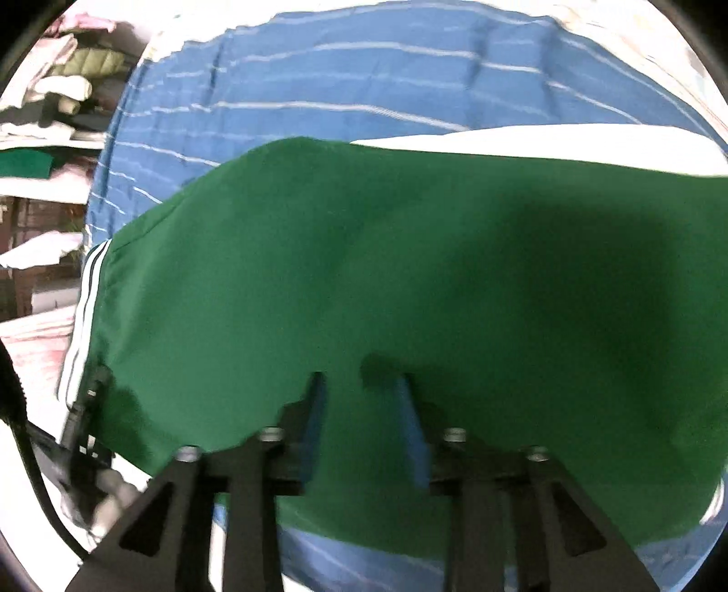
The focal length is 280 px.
- Tell me how far into the scene the point at (545,334) sits, measured from the camera. In centimeters, please. A rough figure will do. Answer in JSON.
- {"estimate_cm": 12}
- Who's closer to the camera, the green garment at (409,273) or the point at (447,443)? Answer in JSON.
- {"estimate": "point at (447,443)"}
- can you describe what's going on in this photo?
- a dark gripper is held over a big piece of green fabric with white stripes along one edge, spread out on blue striped cloth. off to the left there are shelves with folded clothes or linens on them.
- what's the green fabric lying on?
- a blue cloth with white stripes
- Checking: how far is the point at (437,365) from my camera right now (centimeters)? A rough figure will do. Answer in JSON.
- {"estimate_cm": 12}
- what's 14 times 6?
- it's 84
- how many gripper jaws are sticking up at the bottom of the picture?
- there are two gripper jaws.
